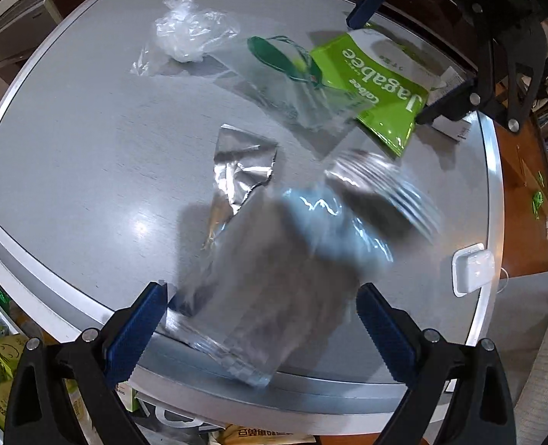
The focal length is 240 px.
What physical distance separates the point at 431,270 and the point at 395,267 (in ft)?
0.112

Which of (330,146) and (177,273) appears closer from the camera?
(177,273)

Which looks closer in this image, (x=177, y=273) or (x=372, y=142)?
(x=177, y=273)

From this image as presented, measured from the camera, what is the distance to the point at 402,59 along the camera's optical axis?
0.132 meters

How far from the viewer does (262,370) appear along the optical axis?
0.107 meters

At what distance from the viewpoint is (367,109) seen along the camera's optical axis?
128 millimetres

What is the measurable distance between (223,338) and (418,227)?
0.133m

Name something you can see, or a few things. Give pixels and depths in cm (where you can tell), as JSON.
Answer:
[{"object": "grey table", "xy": [70, 145], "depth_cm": 11.0}, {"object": "small white box", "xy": [473, 268]}, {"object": "bag", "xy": [377, 84], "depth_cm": 13.0}, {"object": "torn silver foil wrapper", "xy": [247, 172], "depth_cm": 12.2}]

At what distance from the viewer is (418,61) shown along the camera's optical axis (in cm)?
13.3

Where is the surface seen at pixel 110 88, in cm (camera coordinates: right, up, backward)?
(-11.7, 9.8, -11.9)

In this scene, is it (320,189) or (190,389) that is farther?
(320,189)

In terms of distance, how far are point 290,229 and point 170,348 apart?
90 millimetres

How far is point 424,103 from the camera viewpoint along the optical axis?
0.423ft

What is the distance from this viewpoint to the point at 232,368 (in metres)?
0.105

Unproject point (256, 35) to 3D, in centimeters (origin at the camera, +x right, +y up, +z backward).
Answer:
(-1.1, 14.5, -13.9)

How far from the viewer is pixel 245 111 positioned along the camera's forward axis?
0.127 metres

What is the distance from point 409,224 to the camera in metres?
0.131

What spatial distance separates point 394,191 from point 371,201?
2.0 centimetres
